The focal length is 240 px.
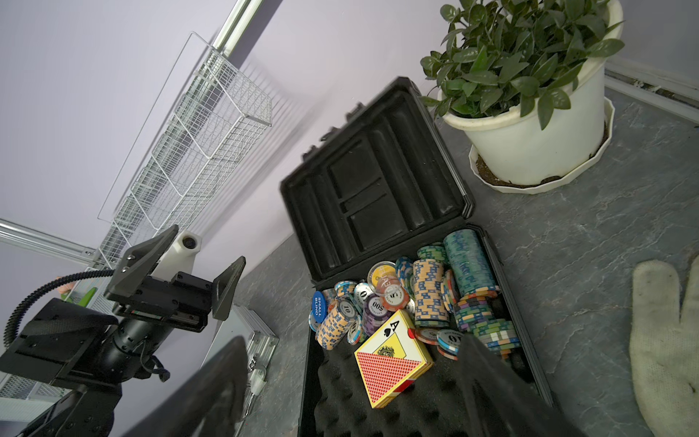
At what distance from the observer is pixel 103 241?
706 millimetres

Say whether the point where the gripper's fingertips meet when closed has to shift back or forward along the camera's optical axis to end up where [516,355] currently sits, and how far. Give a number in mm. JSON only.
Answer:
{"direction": "forward", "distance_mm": 136}

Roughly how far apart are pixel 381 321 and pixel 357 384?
0.090 metres

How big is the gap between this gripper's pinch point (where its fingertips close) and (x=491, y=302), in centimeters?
22.6

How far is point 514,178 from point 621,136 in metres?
0.113

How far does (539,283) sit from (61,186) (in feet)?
3.239

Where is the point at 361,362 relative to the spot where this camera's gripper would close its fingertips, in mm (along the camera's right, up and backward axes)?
(14, -137, -233)

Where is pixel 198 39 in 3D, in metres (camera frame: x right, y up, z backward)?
(-0.272, 0.287, -0.435)

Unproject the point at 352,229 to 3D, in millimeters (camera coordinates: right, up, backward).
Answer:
(3, -27, -425)

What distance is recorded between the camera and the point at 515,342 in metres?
0.231

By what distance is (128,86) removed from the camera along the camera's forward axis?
0.475 metres

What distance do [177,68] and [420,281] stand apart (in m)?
0.554

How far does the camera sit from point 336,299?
0.394m

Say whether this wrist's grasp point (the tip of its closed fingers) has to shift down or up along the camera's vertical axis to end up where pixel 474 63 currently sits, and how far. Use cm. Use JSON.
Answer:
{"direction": "up", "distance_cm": 17.8}

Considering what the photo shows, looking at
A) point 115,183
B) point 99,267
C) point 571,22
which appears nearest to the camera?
point 571,22

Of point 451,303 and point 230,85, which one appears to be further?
point 230,85

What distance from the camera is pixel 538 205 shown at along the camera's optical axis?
1.023 feet

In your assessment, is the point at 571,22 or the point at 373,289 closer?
the point at 571,22

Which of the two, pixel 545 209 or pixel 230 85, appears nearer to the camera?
pixel 545 209

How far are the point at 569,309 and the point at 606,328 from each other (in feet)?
0.092

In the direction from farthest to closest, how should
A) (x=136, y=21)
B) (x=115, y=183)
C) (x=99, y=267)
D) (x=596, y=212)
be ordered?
(x=99, y=267)
(x=115, y=183)
(x=136, y=21)
(x=596, y=212)

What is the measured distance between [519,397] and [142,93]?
26.64 inches

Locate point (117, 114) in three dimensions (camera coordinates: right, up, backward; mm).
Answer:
(-485, 189, -506)

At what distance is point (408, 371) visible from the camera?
0.283 meters

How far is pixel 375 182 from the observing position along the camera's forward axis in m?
0.405

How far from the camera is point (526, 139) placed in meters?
0.255

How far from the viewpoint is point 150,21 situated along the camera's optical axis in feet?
1.362
